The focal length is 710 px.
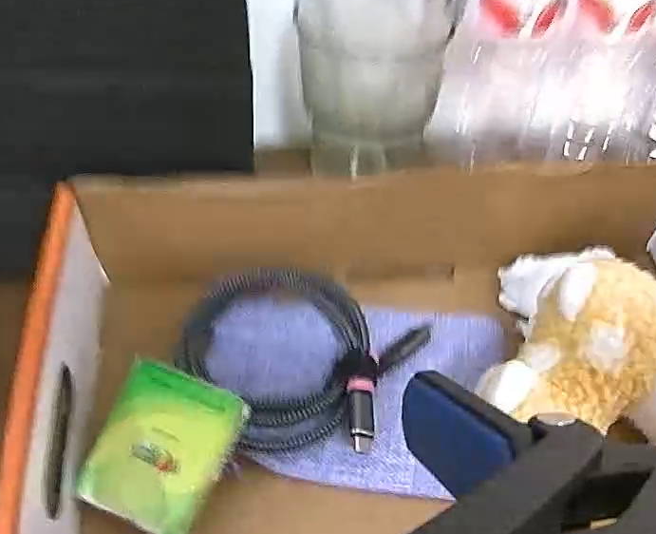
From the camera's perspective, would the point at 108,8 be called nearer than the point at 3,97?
Yes

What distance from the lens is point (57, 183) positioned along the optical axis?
1.053ft

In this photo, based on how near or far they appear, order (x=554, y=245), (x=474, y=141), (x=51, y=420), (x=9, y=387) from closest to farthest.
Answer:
(x=51, y=420) < (x=9, y=387) < (x=554, y=245) < (x=474, y=141)

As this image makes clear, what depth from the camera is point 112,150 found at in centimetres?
31.2

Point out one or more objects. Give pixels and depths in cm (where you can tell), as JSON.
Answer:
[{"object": "coiled dark cable", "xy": [277, 358]}, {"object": "green packet", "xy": [161, 453], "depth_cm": 26.8}, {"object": "pale blue cloth", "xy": [427, 358]}, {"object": "cardboard box", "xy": [372, 222], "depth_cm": 34.3}, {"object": "glass jar", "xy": [363, 82]}, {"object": "yellow-and-white plush toy", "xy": [608, 348], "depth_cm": 27.5}]

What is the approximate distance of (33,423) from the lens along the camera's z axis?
0.238m

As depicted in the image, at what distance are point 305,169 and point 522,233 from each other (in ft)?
0.474

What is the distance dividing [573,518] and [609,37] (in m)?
0.348

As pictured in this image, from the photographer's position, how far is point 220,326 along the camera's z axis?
339mm

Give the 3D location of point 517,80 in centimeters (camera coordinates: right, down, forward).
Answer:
(11.2, -10.3, 38.7)

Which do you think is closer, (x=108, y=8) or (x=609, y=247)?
(x=108, y=8)

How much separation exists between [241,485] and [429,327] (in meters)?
0.120

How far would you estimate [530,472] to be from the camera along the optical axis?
3.44 inches

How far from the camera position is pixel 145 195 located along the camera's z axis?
1.040 feet

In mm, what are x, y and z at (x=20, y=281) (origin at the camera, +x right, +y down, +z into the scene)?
(-167, 10, 363)

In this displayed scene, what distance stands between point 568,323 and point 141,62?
0.209 metres

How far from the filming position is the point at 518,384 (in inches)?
10.88

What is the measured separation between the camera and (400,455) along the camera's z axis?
309mm
